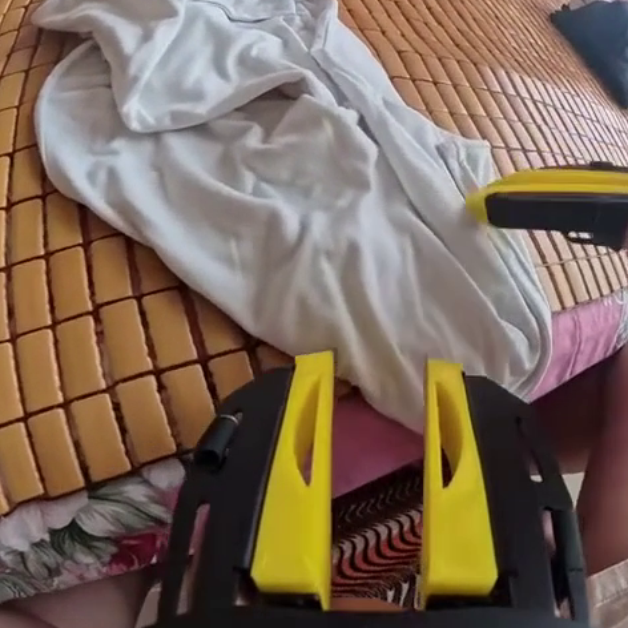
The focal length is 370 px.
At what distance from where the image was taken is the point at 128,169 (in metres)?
0.179

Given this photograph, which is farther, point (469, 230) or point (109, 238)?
point (469, 230)

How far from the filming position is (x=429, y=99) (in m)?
0.273

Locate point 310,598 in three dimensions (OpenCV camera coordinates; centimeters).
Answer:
(-0.3, 5.1, 5.6)

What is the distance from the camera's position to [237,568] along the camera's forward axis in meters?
0.060

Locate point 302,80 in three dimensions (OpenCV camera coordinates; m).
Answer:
(-0.012, -0.139, 0.204)

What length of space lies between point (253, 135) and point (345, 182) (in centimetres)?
6.0

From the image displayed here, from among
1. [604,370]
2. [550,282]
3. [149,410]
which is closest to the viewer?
[149,410]

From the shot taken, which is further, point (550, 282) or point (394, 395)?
point (550, 282)

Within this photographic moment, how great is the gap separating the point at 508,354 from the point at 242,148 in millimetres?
197

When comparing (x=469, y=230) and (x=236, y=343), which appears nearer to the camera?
(x=236, y=343)

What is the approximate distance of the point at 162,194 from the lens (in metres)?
0.182

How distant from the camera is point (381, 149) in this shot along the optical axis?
21.9 cm

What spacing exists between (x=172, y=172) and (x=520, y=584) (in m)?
0.217

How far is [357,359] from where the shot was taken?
184 millimetres

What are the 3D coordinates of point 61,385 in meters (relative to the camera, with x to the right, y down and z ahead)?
(-0.117, 0.029, 0.151)

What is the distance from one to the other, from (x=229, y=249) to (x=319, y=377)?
10.2 centimetres

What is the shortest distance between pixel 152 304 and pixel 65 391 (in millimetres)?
57

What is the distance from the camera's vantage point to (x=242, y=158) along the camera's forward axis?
205 millimetres

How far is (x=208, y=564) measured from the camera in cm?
6.1

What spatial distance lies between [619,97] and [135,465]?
0.778 m

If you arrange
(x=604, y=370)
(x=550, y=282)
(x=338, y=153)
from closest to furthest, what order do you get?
(x=338, y=153) < (x=550, y=282) < (x=604, y=370)

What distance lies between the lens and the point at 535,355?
214mm
